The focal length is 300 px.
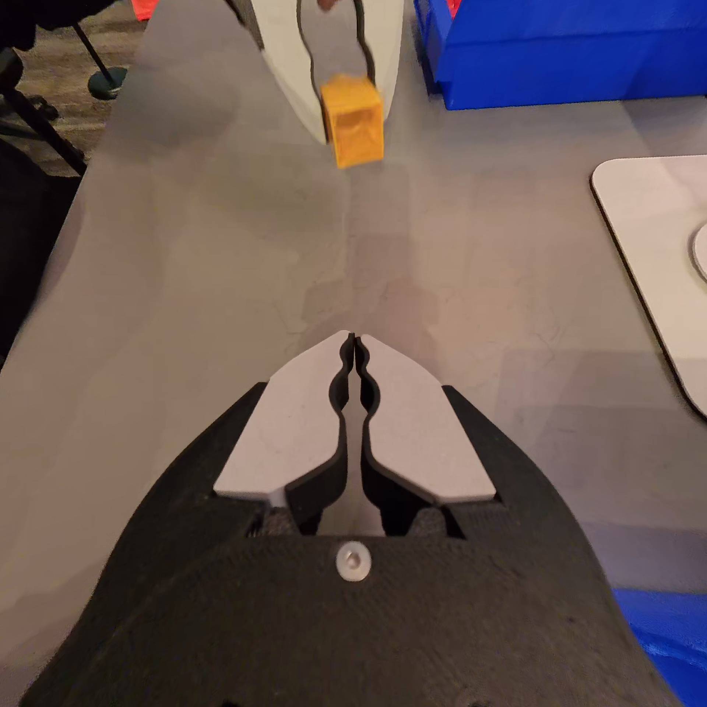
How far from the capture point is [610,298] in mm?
206

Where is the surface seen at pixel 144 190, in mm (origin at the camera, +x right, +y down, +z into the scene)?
(-179, -139, 254)

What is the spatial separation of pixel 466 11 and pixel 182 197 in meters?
0.26

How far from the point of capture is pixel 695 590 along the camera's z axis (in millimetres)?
145

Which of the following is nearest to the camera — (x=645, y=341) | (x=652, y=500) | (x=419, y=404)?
(x=419, y=404)

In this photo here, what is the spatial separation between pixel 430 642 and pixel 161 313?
0.23m

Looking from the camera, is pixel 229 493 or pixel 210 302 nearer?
pixel 229 493

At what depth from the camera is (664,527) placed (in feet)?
0.51

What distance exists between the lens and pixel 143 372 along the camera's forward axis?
7.65 inches

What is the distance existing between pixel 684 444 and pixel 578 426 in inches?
2.26

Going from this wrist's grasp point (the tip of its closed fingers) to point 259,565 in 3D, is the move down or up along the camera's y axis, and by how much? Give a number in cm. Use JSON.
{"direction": "down", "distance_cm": 4.3}

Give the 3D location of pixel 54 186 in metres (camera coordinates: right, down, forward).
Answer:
(-0.262, -0.146, 0.259)

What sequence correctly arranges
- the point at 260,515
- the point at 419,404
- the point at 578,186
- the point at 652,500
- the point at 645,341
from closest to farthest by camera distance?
the point at 260,515 < the point at 419,404 < the point at 652,500 < the point at 645,341 < the point at 578,186

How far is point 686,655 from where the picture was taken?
0.260ft

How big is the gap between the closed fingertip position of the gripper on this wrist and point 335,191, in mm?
166

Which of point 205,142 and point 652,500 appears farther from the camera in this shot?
point 205,142

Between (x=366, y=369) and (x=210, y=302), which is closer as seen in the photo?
(x=366, y=369)

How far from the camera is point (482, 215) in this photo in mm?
236

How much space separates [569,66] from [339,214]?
23.5cm

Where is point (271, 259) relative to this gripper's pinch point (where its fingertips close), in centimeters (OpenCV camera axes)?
(-6.3, -6.4, 8.0)

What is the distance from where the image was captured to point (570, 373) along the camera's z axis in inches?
7.37

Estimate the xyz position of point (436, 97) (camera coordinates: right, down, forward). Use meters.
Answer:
(0.081, -0.252, 0.292)

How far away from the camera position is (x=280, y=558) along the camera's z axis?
5.0 centimetres

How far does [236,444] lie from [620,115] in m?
0.42

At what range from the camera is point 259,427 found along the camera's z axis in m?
0.08

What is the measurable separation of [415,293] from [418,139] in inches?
6.45

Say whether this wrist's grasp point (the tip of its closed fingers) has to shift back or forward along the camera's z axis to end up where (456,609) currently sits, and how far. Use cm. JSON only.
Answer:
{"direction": "back", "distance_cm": 10.0}
